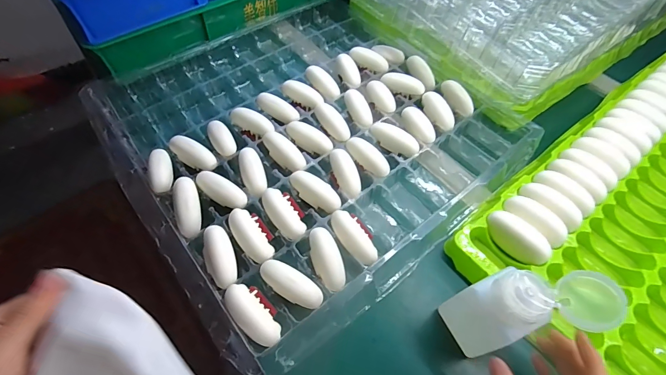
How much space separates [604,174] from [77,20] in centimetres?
68.5

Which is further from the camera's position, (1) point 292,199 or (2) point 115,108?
(2) point 115,108

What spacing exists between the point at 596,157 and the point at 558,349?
27.0 cm

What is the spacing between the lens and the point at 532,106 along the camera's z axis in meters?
0.49

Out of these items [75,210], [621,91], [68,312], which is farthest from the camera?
[75,210]

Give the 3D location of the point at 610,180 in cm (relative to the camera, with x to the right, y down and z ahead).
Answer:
(33.5, -0.8, 42.0)

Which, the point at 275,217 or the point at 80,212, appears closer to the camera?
the point at 275,217

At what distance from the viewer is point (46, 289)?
202 millimetres

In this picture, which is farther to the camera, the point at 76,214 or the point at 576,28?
the point at 76,214

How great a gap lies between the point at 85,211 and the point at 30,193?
0.36 metres

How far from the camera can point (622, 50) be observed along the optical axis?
59.5 centimetres

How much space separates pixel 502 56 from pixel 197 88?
40.6cm

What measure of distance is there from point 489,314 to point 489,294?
0.02 meters

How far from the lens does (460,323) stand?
31.8 centimetres

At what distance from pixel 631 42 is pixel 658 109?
0.617ft

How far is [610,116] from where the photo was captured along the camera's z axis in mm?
481

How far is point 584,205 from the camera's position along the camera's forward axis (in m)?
0.40

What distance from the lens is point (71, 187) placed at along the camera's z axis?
137.2cm

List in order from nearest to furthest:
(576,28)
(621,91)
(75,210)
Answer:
(576,28), (621,91), (75,210)

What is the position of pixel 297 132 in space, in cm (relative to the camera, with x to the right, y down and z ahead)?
(-4.8, -7.2, 43.9)

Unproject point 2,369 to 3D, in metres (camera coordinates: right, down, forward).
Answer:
(-0.187, 0.103, 0.182)

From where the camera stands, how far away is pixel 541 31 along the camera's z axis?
1.405 feet

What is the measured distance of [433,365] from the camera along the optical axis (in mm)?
335
